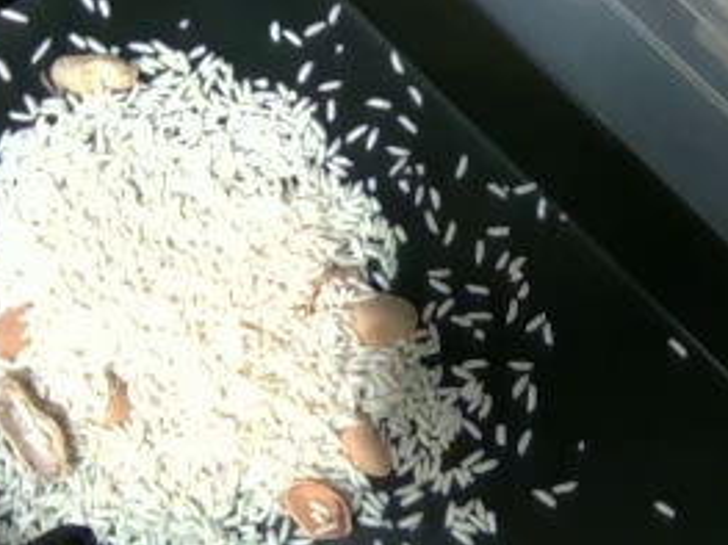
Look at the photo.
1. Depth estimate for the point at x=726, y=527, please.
23.3 centimeters
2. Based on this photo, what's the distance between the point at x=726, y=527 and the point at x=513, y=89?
13.0 centimeters
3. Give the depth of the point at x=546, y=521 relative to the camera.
23.2 centimeters
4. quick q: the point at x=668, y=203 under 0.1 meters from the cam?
No
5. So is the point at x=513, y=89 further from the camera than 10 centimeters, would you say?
Yes
